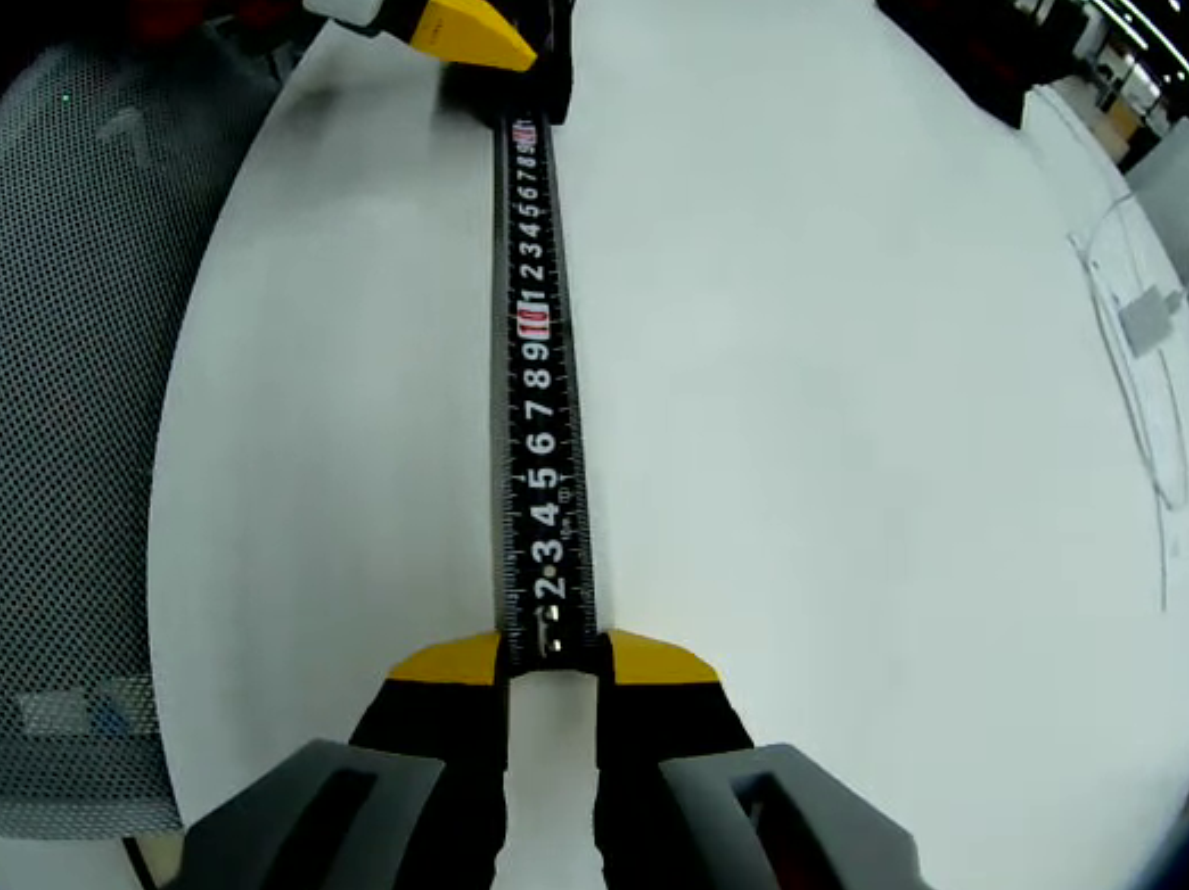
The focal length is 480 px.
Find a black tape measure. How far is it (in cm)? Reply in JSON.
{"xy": [545, 567], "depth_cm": 11.3}
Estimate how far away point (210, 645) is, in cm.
12.2
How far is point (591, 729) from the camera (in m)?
0.11
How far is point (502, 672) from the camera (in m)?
0.09
